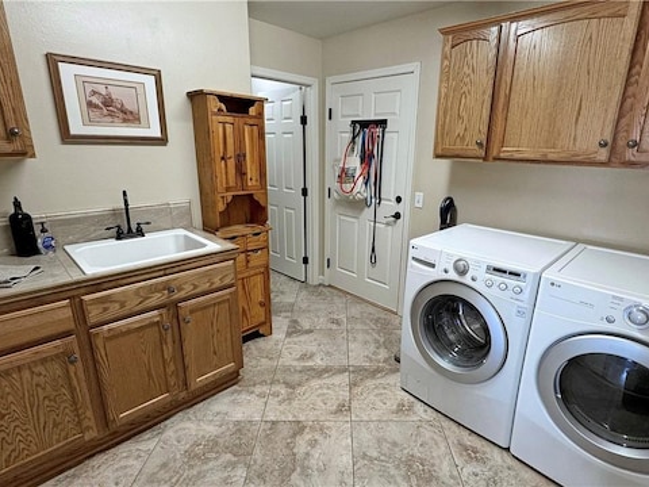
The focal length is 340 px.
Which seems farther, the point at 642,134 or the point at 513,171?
the point at 513,171

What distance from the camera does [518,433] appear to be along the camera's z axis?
156 cm

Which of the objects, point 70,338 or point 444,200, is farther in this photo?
point 444,200

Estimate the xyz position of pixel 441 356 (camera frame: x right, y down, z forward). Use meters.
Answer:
(0.64, 0.61, 1.81)

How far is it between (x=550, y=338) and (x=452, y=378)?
0.57 metres

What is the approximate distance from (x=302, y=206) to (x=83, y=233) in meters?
1.87

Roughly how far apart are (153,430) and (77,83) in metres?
1.84

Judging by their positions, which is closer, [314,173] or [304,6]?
[304,6]

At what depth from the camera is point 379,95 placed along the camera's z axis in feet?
8.97

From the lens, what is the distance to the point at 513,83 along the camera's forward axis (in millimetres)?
1704

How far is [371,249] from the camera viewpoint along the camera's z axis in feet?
10.2

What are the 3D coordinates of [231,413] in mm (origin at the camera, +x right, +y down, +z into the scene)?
(-506, 944, 1931)

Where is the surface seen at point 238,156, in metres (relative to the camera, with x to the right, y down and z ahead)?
(-0.56, -0.58, 2.30)

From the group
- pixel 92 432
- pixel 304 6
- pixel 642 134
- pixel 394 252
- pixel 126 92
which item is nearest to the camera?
pixel 642 134

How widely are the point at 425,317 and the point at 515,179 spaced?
3.48ft

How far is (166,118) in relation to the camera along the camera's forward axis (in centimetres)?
217

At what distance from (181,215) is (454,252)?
1.74m

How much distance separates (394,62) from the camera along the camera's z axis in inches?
102

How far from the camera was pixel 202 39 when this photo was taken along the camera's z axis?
2.20 m

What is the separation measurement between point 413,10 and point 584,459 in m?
2.78

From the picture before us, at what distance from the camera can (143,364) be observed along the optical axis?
173cm

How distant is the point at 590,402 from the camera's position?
1.35 m

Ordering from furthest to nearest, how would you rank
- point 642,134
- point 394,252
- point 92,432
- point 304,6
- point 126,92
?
1. point 394,252
2. point 304,6
3. point 126,92
4. point 92,432
5. point 642,134
